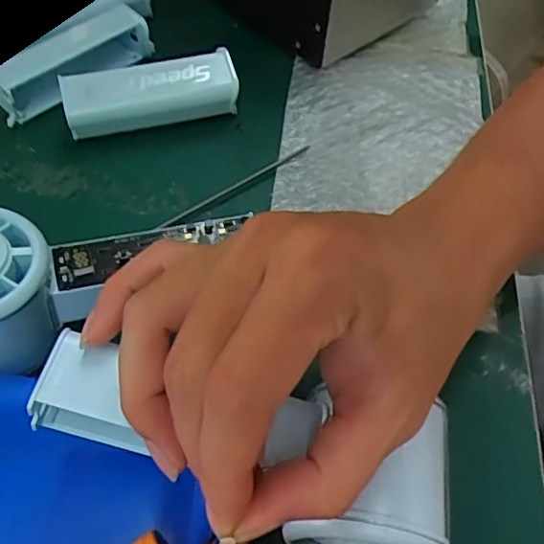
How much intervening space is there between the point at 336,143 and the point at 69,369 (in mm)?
221

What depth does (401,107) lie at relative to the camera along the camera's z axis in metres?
0.35

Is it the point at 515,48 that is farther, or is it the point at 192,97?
the point at 515,48

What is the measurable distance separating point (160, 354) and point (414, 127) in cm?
24.7

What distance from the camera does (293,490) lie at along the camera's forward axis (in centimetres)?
16.0

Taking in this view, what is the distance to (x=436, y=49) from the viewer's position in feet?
1.34

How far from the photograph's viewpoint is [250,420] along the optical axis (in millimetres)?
142

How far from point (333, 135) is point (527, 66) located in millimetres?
619

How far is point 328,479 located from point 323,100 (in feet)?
0.86

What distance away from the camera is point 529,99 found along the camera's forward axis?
28.9 centimetres

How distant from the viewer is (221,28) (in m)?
0.41

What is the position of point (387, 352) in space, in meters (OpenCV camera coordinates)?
(0.032, 0.023, 0.159)

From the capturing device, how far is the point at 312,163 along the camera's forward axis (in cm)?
33.7

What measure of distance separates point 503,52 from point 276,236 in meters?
0.77

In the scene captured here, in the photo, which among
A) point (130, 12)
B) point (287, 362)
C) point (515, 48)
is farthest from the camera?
point (515, 48)

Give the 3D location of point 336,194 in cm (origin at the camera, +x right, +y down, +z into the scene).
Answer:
(3.6, -4.3, 32.1)

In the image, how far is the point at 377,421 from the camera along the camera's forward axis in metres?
0.17

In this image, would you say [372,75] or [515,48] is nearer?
[372,75]

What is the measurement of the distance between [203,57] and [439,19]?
189mm

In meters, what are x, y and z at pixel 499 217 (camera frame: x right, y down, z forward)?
(0.084, -0.020, 0.212)

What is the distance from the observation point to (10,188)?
1.062 ft

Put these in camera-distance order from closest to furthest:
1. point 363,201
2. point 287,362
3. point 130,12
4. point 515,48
point 287,362
point 363,201
point 130,12
point 515,48
